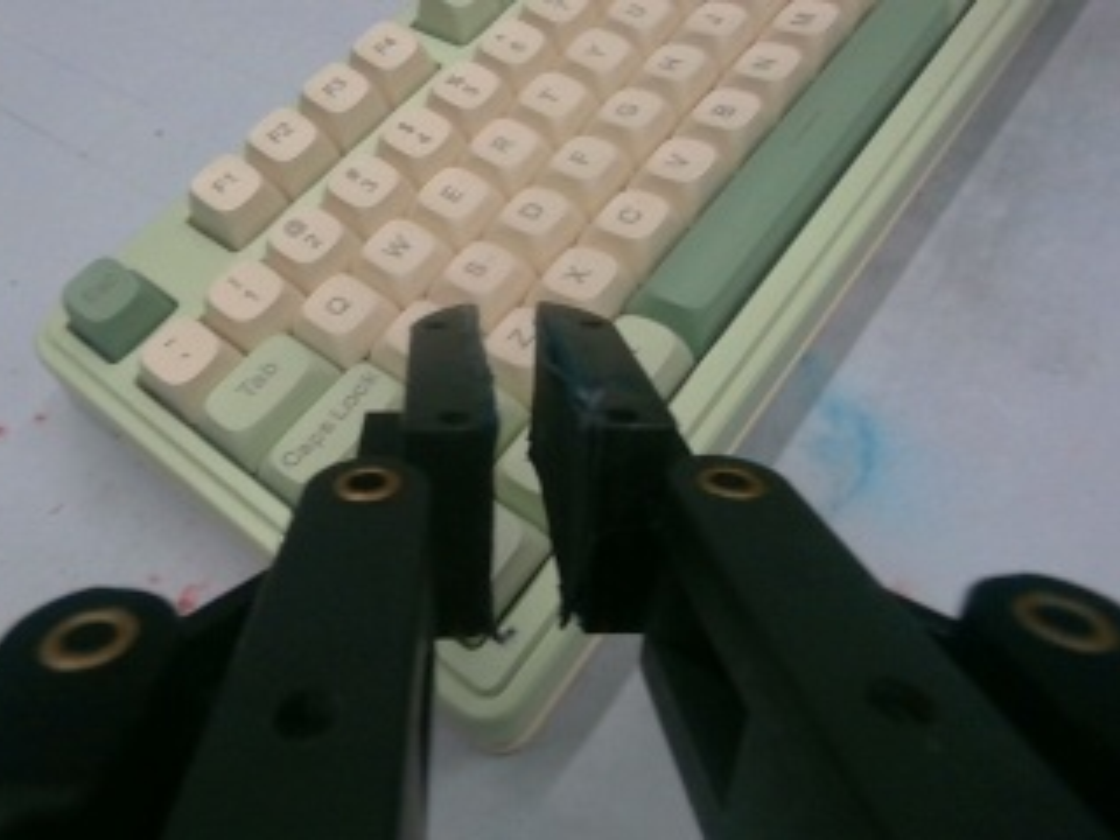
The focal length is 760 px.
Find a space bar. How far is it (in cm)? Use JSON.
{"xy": [694, 292], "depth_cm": 14.8}
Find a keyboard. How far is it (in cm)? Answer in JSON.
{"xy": [649, 162], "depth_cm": 16.8}
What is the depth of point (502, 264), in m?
0.159
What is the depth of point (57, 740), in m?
0.050
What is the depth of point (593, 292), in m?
0.150
